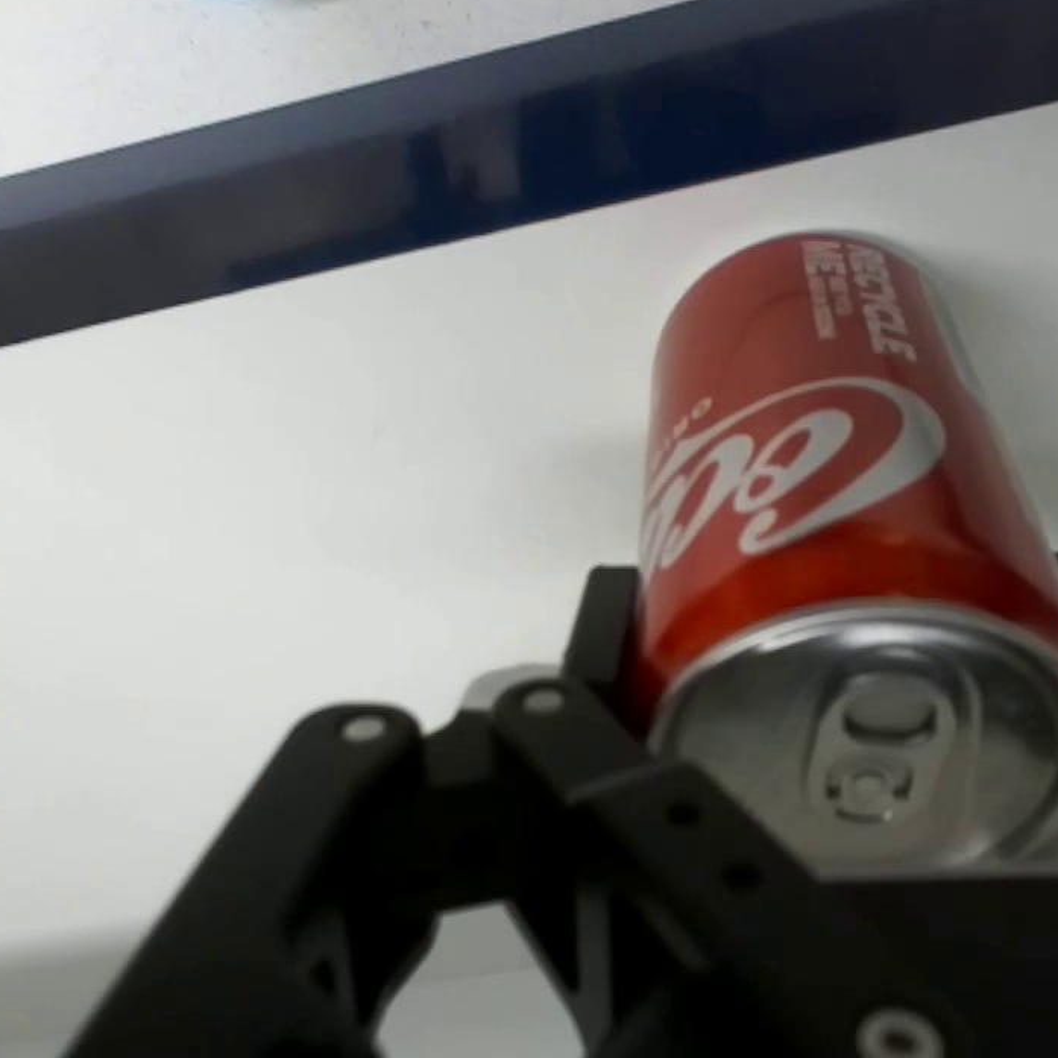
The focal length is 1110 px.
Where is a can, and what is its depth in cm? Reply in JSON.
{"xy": [859, 645], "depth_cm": 12.8}
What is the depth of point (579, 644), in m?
0.139
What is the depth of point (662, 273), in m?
0.200
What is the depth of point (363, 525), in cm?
24.0
